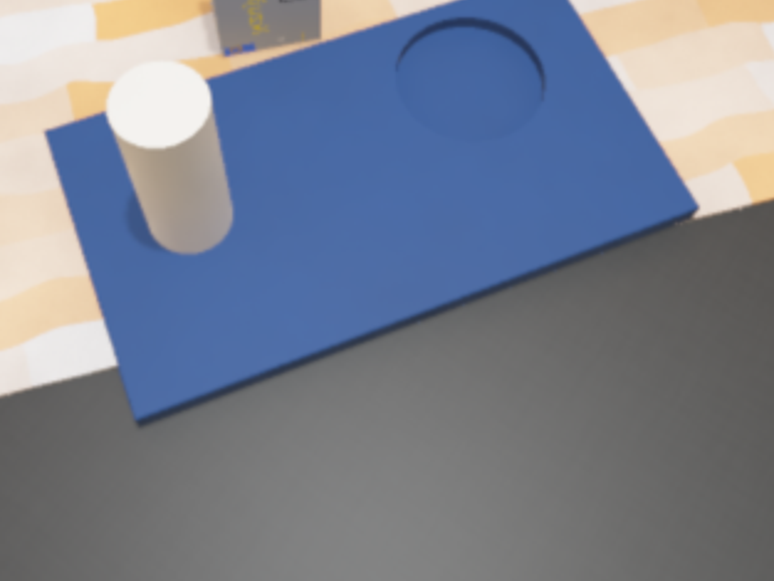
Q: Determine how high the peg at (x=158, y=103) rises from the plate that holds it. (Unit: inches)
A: Approx. 2.6 in.
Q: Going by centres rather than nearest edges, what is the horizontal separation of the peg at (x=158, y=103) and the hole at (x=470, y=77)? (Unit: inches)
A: Approx. 4.4 in.
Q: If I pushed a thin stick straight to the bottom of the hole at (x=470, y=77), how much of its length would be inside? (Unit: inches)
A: Approx. 0.2 in.
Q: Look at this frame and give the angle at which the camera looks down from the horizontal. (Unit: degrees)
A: Approx. 67°.
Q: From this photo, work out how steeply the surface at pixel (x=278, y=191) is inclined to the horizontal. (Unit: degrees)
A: Approx. 0°.
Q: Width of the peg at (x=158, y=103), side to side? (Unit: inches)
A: Approx. 1.1 in.
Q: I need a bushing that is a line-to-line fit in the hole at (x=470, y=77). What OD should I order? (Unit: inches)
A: Approx. 2.1 in.
